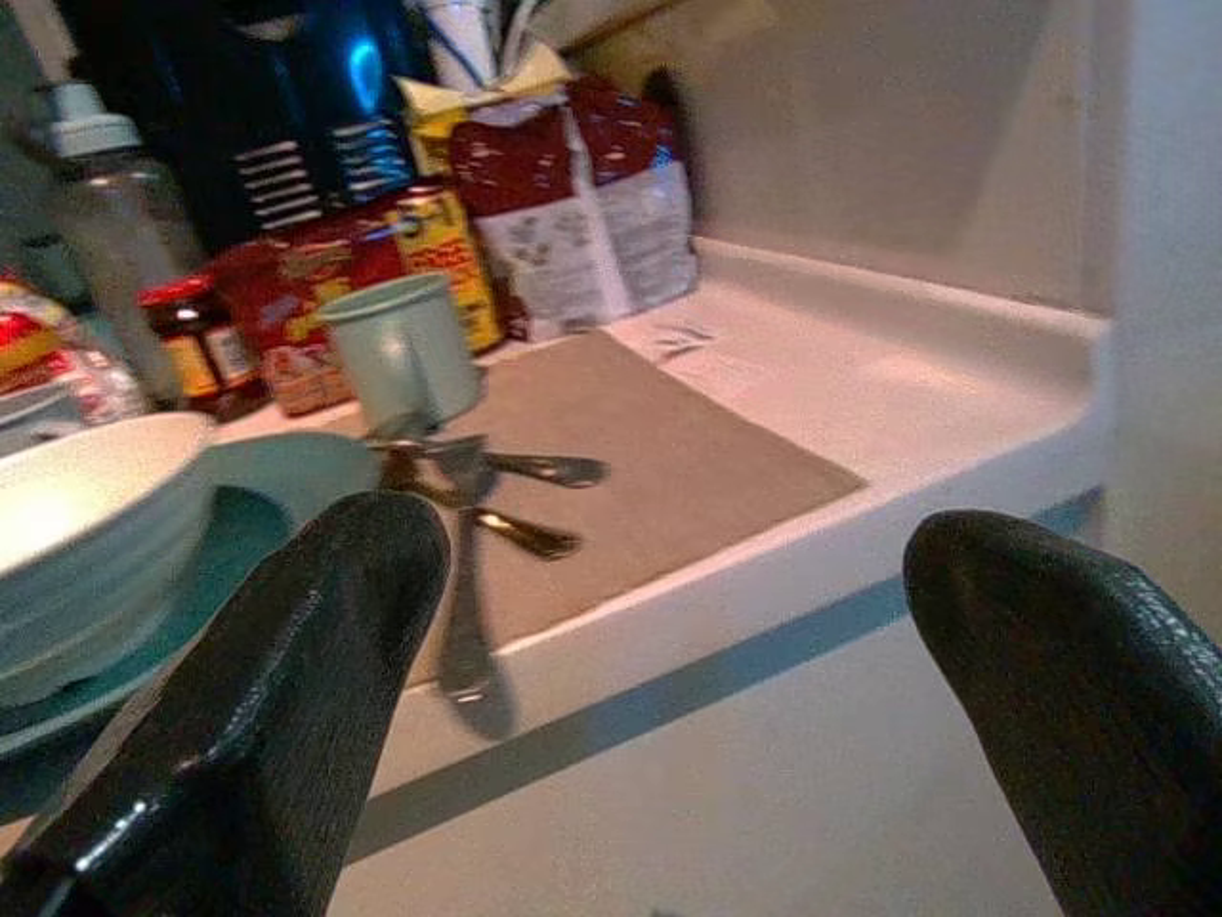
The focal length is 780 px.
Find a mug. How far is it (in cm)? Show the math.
Location: (401, 348)
Endpoints: (347, 377), (464, 336)
Span in the image = sqrt((464 - 347)^2 + (377 - 336)^2) = 124 px
Actual span: about 7.4 cm
Distance = focal length * actual span / span in the image = 780 * 7.4 / 124 = 46.5 cm
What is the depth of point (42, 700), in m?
0.263
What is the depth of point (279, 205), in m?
0.665
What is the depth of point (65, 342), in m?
0.525
